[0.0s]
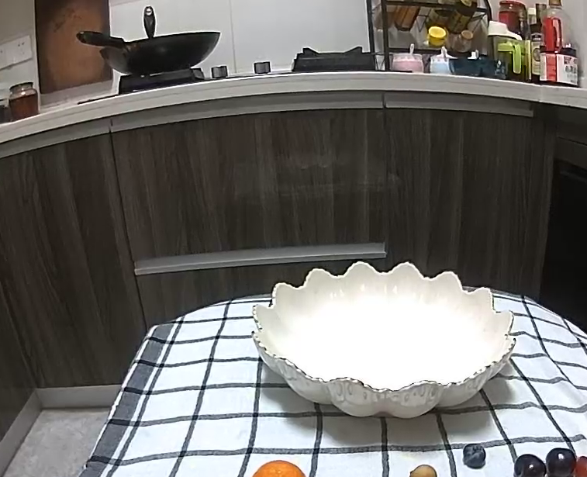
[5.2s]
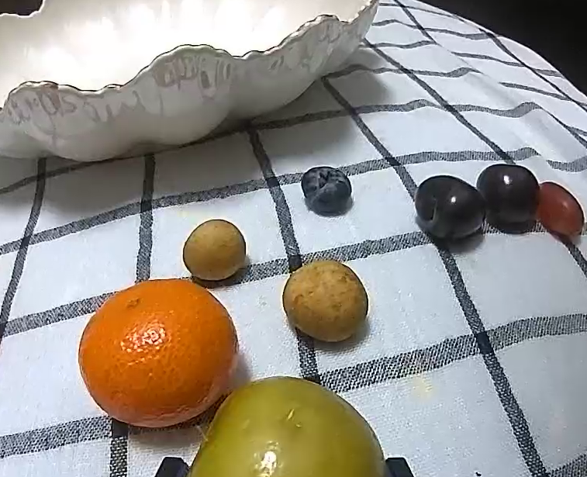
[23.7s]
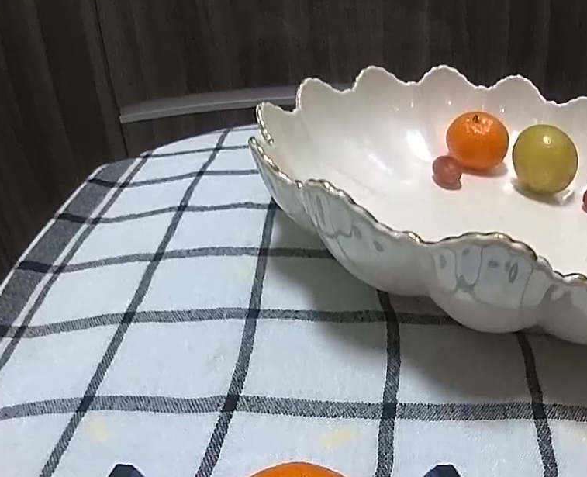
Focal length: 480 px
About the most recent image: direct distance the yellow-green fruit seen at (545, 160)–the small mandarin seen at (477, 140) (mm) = 53
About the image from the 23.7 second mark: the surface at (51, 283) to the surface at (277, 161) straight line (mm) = 143
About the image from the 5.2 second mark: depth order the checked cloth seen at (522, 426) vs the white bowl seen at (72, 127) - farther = white bowl
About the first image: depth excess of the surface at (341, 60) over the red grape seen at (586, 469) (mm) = 835
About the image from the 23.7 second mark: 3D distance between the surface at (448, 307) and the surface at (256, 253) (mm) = 122
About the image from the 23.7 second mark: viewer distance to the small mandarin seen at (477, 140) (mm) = 319
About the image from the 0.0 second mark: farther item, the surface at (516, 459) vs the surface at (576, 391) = surface at (576, 391)
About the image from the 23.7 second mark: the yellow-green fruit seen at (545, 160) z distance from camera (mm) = 283
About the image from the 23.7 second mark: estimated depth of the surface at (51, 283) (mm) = 247
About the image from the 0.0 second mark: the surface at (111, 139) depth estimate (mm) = 993
